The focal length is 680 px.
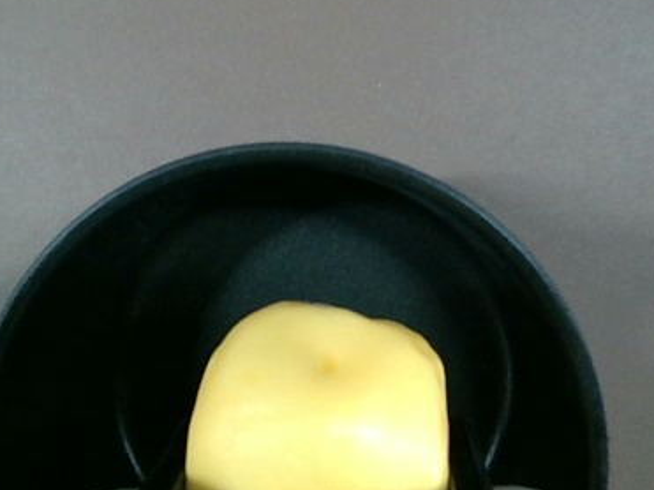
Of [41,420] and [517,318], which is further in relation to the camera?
[517,318]

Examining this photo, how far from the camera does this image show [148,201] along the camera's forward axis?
0.620 ft

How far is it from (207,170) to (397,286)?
0.11 m

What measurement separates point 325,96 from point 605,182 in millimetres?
113

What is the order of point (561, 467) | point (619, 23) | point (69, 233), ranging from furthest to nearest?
point (619, 23) → point (561, 467) → point (69, 233)

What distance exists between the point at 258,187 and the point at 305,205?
1.9 cm

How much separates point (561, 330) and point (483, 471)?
56 millimetres

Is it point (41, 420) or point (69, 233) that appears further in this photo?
point (41, 420)

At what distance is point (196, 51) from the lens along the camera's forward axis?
0.861 feet

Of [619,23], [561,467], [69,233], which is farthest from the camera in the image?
[619,23]

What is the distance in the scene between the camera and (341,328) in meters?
0.14

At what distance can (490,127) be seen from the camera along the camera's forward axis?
25.6 cm

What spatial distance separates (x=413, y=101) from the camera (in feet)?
0.85

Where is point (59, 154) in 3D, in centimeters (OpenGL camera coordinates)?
(-10.4, 3.6, -26.9)

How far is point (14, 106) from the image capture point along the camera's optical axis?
0.27m

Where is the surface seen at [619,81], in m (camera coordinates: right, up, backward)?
(0.113, 0.063, -0.252)

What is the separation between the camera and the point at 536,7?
25.2cm

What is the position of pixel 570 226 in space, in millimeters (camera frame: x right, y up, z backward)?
(94, 7, -257)

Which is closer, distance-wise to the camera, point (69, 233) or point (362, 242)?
point (69, 233)

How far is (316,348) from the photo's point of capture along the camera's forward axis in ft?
0.46

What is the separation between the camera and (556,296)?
0.17 m

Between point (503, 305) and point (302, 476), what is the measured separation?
146 millimetres

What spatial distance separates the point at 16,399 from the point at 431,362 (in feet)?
0.41
